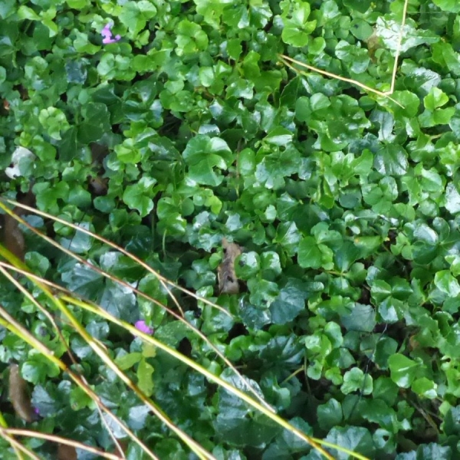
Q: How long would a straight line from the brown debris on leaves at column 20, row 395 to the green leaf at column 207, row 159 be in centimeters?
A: around 24.3 centimeters
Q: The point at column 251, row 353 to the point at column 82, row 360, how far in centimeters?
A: around 13.6 centimeters
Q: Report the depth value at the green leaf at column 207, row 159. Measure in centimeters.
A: around 56.6 centimeters
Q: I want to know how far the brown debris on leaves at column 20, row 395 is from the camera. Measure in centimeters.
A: around 58.3 centimeters
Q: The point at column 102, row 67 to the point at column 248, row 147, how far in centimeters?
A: around 14.0 centimeters
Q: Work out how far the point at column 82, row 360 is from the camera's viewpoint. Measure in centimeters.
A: around 57.7 centimeters
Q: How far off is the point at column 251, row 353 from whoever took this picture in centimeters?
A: around 55.9 centimeters
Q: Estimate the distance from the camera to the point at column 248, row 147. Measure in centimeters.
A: around 57.7 centimeters
